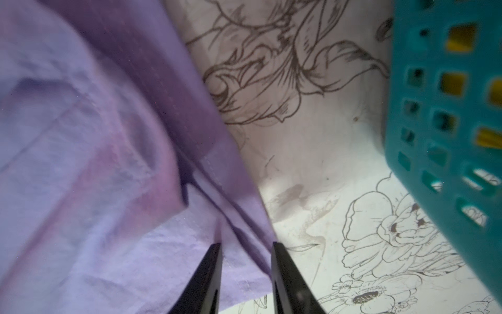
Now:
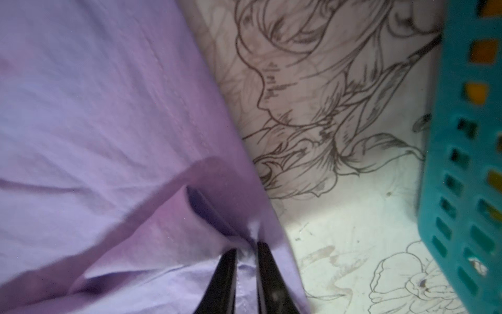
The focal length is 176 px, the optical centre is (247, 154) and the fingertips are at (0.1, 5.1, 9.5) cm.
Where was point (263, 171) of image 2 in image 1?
[218, 87]
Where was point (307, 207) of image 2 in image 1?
[271, 136]
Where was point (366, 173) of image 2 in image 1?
[331, 92]
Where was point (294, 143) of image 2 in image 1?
[250, 50]
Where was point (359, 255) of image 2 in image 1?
[329, 195]
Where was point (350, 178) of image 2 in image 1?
[314, 98]
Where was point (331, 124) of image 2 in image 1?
[289, 26]
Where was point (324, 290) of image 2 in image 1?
[296, 239]
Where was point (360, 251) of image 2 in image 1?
[330, 191]
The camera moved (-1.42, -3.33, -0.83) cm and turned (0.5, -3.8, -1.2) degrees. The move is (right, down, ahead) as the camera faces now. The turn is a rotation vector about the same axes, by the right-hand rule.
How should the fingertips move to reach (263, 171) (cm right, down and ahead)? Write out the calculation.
In image 1: (218, 87)
Lens distortion: small
Without the rotation = (218, 87) rotated by (-0.5, 3.8, 1.2) degrees = (231, 89)
Parallax in y = 89 − 171 = -82 px
Pixels from centre = 89 − 154 = -65 px
Depth = (focal length × move down − pixels from centre × move ahead) ÷ parallax = (176 × (-3.33) − (-65) × (-0.83)) ÷ (-82) = (-586.08 − 53.95) ÷ (-82) = -640.03 ÷ (-82) = 7.8 cm
Right of the camera = (x − centre x) × depth ÷ focal length = (263 − 247) × 7.8 ÷ 176 = 0.7 cm
Down from the camera = (y − centre y) × depth ÷ focal length = (171 − 154) × 7.8 ÷ 176 = 0.8 cm
From the fingertips = (right, down, depth) − fingertips = (0.7, 0.8, 7.8) − (0.1, 5.1, 9.5) = (0.6, -4.3, -1.7) cm
Between the fingers? no
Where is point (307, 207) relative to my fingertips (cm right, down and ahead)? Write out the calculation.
In image 1: (271, 136)
Lens distortion: small
Without the rotation = (271, 136) rotated by (-0.5, 3.8, 1.2) degrees = (283, 138)
Parallax in y = 138 − 207 = -69 px
Pixels from centre = 138 − 154 = -16 px
Depth = (focal length × move down − pixels from centre × move ahead) ÷ parallax = (176 × (-3.33) − (-16) × (-0.83)) ÷ (-69) = (-586.08 − 13.28) ÷ (-69) = -599.36 ÷ (-69) = 8.7 cm
Right of the camera = (x − centre x) × depth ÷ focal length = (307 − 247) × 8.7 ÷ 176 = 3.0 cm
Down from the camera = (y − centre y) × depth ÷ focal length = (207 − 154) × 8.7 ÷ 176 = 2.6 cm
From the fingertips = (right, down, depth) − fingertips = (3.0, 2.6, 8.7) − (0.1, 5.1, 9.5) = (2.9, -2.5, -0.8) cm
Between the fingers? no
